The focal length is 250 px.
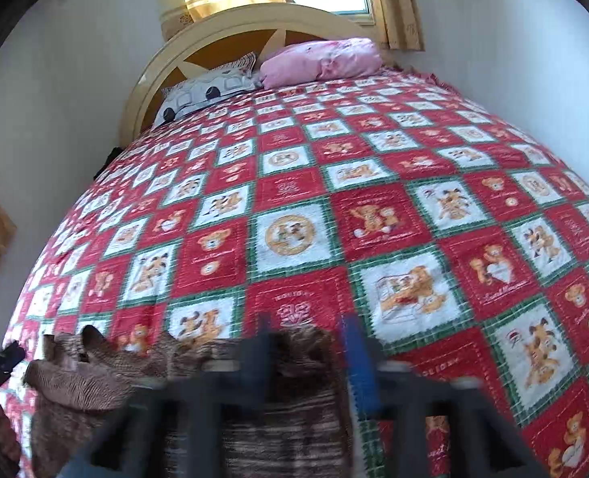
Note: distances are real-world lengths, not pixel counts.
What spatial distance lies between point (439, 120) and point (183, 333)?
587mm

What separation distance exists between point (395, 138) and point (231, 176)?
29.0 cm

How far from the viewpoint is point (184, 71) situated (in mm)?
1152

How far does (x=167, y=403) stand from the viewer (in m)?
0.054

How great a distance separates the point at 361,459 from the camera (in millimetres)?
101

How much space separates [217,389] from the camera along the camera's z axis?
60mm

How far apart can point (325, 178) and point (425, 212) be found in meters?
0.140

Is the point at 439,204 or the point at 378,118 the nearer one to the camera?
the point at 439,204

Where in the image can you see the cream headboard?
(239, 25)

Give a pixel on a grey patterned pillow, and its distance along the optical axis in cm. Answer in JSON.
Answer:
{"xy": [206, 92], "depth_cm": 103.1}

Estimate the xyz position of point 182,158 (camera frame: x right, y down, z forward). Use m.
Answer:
(-0.283, -0.206, 0.556)

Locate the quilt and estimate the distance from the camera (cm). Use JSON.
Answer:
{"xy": [384, 179], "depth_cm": 30.0}

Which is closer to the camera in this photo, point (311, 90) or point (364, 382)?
point (364, 382)

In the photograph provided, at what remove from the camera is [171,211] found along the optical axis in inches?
14.43

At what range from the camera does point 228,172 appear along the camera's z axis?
16.34 inches

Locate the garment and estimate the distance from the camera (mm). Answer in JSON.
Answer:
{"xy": [287, 420], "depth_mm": 125}

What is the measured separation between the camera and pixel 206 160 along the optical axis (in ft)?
1.610

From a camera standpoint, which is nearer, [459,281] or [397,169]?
[459,281]

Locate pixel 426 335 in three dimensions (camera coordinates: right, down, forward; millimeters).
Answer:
(97, 70, 153)

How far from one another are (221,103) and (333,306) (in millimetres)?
1129

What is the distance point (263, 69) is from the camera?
993mm

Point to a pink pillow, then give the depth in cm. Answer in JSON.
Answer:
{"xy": [323, 60], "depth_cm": 87.9}
